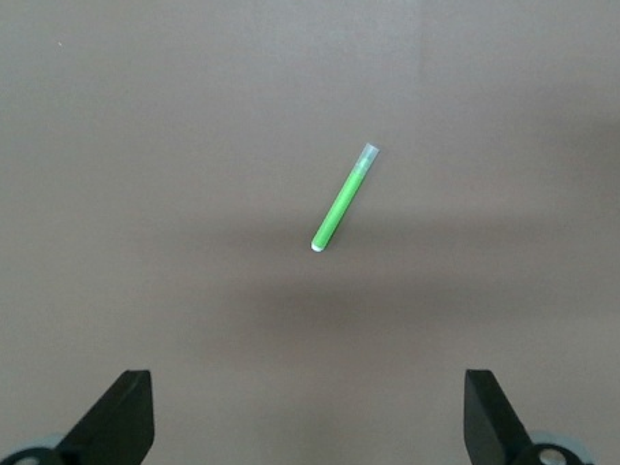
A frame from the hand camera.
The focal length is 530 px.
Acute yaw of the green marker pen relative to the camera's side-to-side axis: 61°
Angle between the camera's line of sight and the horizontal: 74°
